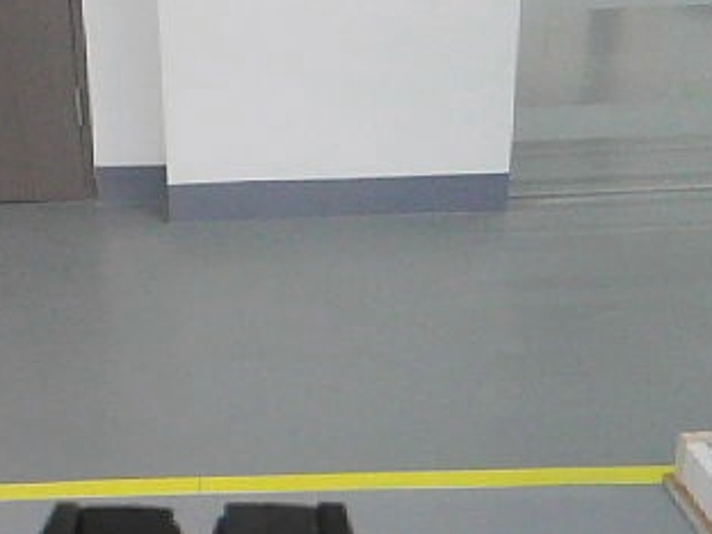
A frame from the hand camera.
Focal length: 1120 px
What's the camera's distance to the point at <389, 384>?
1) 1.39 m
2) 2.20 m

2

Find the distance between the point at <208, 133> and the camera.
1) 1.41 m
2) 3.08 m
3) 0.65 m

2

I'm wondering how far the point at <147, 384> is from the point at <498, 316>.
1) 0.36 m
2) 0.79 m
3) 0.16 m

2

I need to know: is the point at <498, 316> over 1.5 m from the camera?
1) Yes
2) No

1

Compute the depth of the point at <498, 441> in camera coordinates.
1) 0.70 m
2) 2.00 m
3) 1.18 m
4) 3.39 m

2

